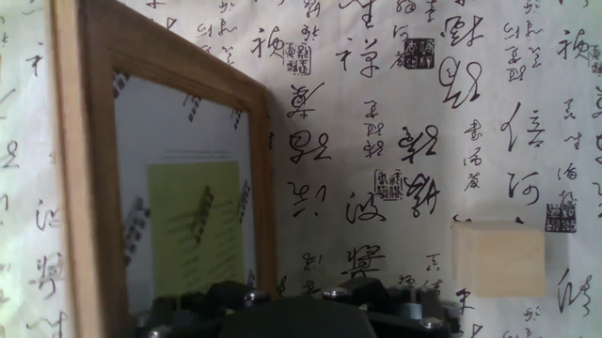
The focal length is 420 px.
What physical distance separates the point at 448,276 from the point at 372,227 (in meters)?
0.09

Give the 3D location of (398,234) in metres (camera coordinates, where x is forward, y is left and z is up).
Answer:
(0.420, -0.093, -0.068)

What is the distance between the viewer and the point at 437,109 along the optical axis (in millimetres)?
421

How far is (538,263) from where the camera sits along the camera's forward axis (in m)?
0.36

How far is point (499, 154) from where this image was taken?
16.54 inches

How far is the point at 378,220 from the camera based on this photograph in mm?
420

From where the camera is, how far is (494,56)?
1.382 feet

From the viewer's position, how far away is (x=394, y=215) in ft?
1.38

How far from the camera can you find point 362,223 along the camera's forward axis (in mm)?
420

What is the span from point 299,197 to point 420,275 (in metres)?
0.14

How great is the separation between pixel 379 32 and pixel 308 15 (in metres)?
0.07

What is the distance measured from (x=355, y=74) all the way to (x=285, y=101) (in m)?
0.07

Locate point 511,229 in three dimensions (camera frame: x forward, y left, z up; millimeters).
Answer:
(374, -181, -56)

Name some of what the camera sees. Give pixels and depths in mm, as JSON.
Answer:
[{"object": "block", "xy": [498, 260], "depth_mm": 364}]

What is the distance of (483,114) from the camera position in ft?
1.38
